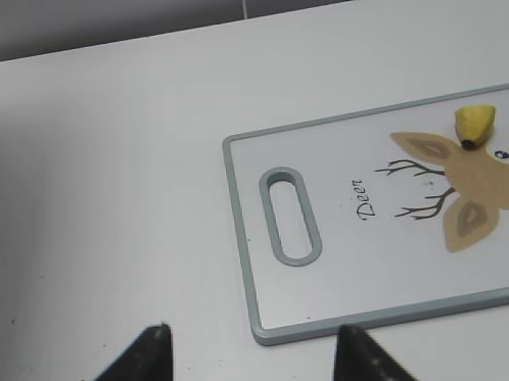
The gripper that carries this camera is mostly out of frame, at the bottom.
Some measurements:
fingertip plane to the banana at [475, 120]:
34 cm
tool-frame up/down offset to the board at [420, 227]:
Down: 7 cm
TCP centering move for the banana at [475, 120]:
Right: 20 cm / up: 1 cm
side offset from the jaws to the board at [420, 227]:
Right: 14 cm
